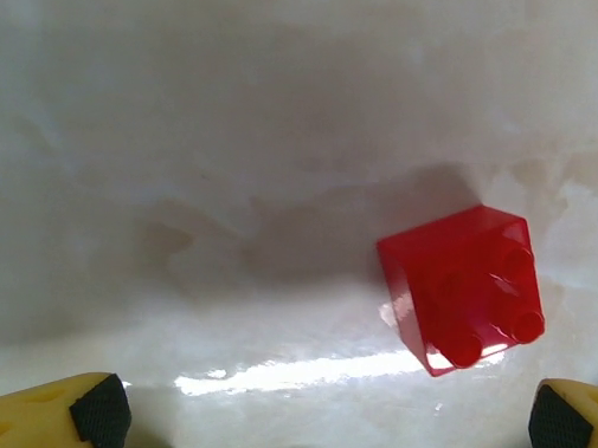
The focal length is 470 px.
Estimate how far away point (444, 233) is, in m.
0.114
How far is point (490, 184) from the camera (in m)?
0.125
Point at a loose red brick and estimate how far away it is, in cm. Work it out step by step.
Location: (462, 285)
Edge pixels: (393, 310), (534, 268)
Span in the image = √((534 − 393)² + (310 − 268)²) = 147 px
Physical span ≈ 3.6 cm
Depth = focal length × physical span ÷ span in the image = 470 × 3.6 ÷ 147 = 11.5 cm
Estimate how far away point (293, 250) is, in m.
0.117
